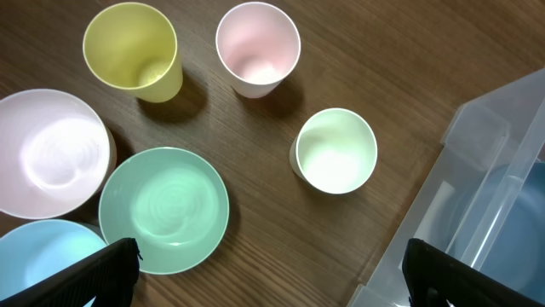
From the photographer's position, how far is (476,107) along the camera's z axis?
1.070 ft

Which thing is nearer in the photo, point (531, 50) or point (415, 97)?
point (415, 97)

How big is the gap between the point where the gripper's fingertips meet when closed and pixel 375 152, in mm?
187

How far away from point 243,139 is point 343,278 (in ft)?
0.659

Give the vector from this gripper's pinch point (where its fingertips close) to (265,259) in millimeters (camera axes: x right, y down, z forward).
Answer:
(-7, 86, 219)

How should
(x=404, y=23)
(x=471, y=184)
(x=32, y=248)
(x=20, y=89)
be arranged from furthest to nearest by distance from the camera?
(x=404, y=23) > (x=20, y=89) > (x=32, y=248) > (x=471, y=184)

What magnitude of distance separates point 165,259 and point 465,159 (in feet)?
1.068

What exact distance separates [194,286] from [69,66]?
0.282 meters

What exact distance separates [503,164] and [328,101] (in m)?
0.183

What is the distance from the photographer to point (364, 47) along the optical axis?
35.3 cm

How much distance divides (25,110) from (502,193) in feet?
1.412

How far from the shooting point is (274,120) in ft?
1.082

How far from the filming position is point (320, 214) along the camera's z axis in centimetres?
32.6

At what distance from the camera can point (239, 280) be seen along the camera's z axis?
1.012 ft

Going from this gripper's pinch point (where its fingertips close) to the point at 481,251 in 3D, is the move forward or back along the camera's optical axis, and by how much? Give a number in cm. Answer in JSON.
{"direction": "forward", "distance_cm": 10.5}

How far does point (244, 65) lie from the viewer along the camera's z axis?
329mm

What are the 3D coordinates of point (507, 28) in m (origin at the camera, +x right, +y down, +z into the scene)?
(0.329, -0.175, 0.382)

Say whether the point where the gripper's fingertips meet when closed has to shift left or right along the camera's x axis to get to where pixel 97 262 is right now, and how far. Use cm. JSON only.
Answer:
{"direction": "left", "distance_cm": 4.7}

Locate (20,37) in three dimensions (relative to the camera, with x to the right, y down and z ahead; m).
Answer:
(-0.278, -0.128, 0.303)

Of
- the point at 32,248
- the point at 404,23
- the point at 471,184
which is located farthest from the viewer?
the point at 404,23

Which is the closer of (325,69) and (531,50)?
(325,69)

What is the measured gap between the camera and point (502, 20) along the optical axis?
0.383m

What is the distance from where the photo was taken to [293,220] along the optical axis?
32.2cm

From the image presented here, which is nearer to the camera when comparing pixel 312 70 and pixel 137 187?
pixel 137 187

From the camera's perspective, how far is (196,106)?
1.050 ft

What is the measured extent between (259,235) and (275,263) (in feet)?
0.119

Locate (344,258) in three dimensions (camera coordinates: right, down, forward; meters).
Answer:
(0.085, 0.123, 0.325)
